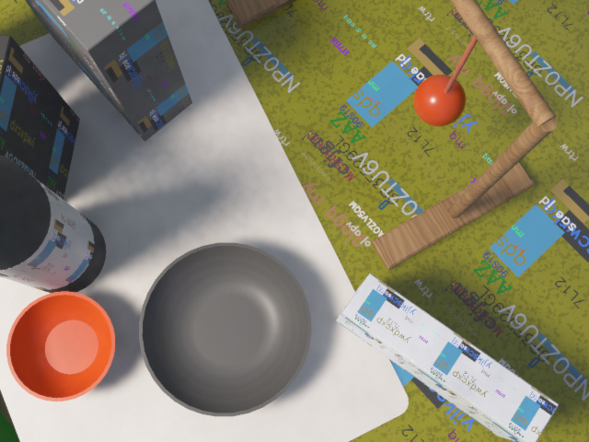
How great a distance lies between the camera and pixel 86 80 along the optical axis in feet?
2.200

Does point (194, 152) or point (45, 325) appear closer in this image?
point (45, 325)

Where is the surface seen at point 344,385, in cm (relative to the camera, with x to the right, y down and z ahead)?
(4.5, 14.6, 61.0)

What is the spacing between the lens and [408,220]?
0.633m

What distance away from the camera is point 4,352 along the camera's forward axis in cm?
61.4

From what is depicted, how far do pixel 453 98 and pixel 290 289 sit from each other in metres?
0.214

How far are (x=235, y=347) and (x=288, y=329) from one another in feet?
0.167

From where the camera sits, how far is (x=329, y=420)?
0.603 metres

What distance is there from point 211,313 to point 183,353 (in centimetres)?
4.2

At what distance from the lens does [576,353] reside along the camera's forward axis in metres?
0.619

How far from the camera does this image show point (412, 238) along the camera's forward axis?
0.628 metres

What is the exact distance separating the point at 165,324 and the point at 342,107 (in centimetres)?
26.5

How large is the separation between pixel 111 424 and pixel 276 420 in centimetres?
14.4

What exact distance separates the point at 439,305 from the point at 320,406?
5.54 inches

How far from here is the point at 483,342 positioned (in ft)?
2.035

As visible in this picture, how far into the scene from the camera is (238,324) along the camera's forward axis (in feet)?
2.024

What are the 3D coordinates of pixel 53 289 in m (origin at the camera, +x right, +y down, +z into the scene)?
(-0.207, 0.059, 0.590)

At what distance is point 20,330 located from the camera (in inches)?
23.38

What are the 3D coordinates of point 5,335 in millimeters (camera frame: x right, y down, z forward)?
(-260, 103, 618)
